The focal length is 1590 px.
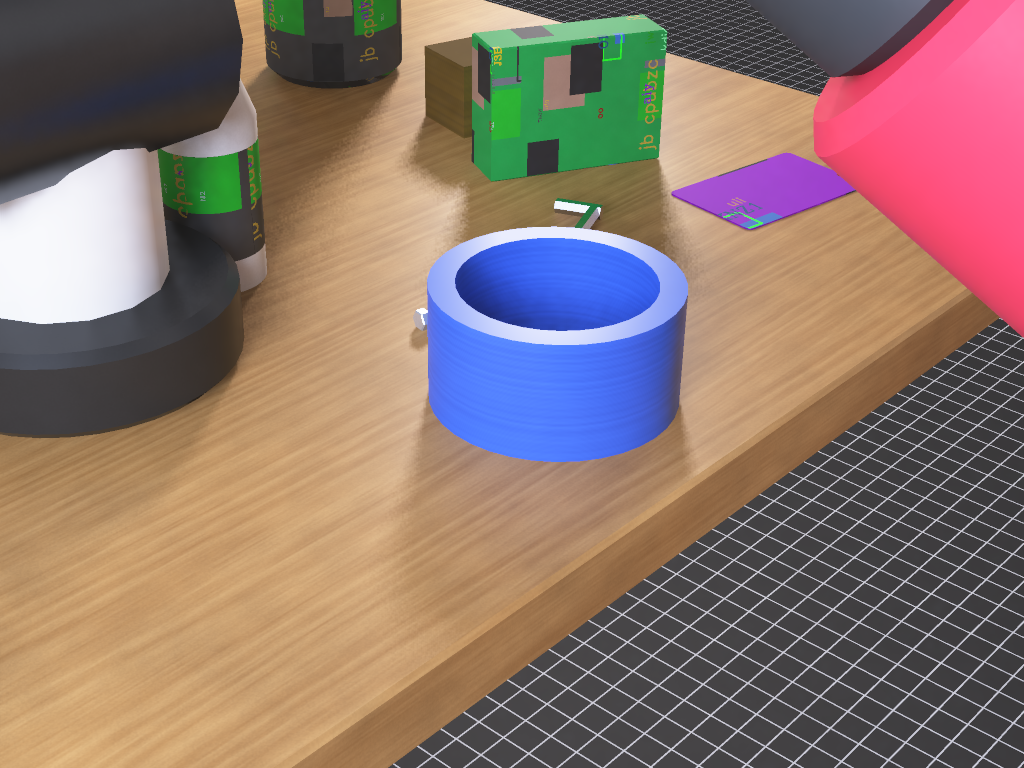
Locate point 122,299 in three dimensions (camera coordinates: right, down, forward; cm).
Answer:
(-14.4, -3.1, 58.9)

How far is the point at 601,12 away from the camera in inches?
117.86

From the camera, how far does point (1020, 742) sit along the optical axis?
131.3 centimetres

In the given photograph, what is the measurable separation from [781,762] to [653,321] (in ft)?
2.671

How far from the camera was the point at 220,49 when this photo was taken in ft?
1.864

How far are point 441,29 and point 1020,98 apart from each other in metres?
0.792

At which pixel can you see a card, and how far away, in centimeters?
[766,190], 78.2 centimeters

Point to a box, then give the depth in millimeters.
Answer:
(567,96), 780 millimeters

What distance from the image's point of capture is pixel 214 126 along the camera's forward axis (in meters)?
0.600

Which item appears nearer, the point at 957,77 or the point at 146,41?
the point at 957,77

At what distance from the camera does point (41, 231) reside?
22.18 inches

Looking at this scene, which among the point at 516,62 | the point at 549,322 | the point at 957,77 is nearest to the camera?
the point at 957,77

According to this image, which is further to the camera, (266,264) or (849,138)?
(266,264)

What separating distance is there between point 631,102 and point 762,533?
839 mm

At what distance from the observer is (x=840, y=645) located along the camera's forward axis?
141.6 centimetres

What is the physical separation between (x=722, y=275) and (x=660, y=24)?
2.324 m

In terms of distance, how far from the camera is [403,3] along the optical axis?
1.037m

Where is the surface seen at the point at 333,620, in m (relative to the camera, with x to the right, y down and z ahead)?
(-0.055, 0.073, 0.493)

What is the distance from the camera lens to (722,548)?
1.539 meters
